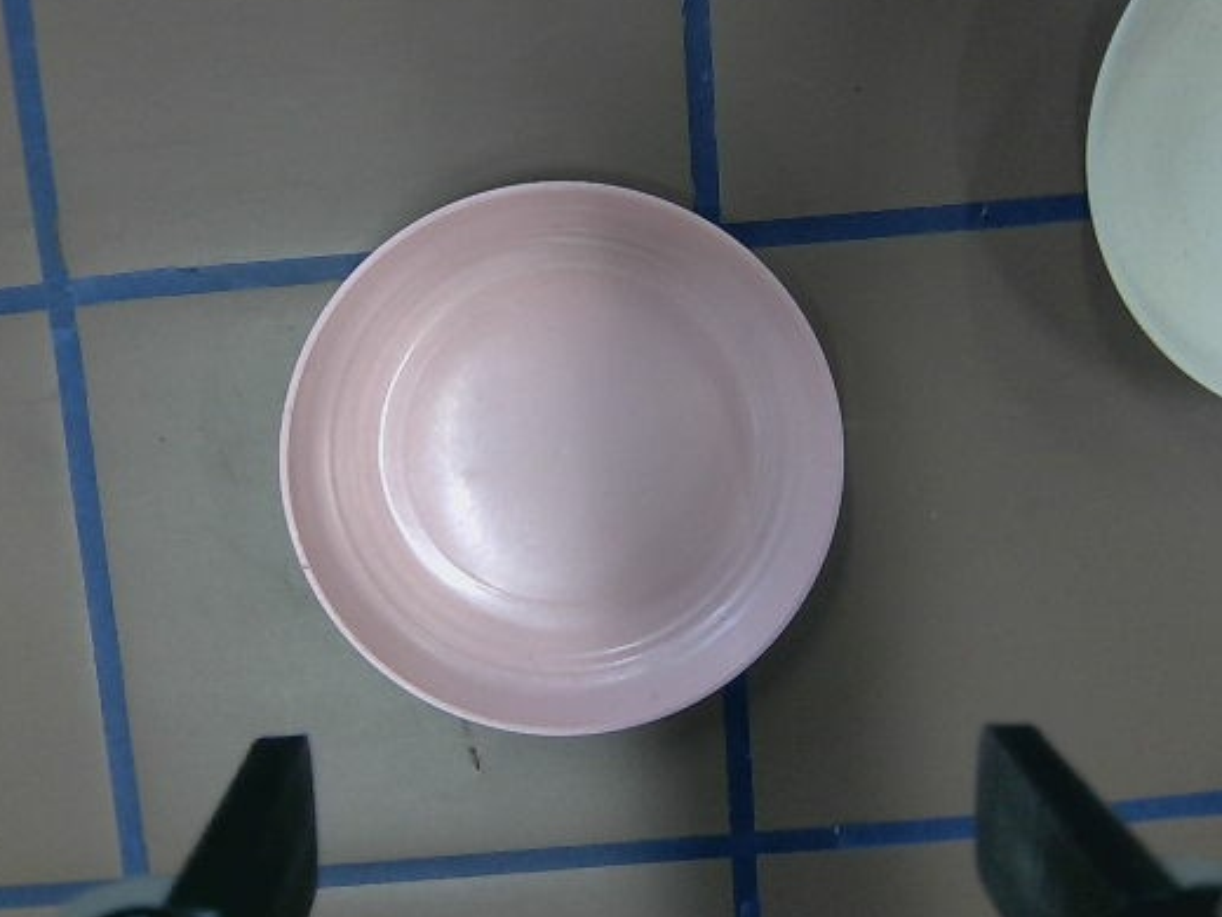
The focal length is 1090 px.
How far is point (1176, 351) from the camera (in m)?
0.381
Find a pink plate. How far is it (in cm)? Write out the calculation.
Pixel: (560, 429)
Opposite edges: (283, 458), (840, 458)
Size in pixels = 840 − 283 = 557 px
True size ≈ 20.1 cm
Distance = focal length × true size ÷ size in pixels = 1090 × 20.1 ÷ 557 = 39.3 cm
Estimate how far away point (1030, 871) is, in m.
0.132
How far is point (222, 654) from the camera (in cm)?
42.7
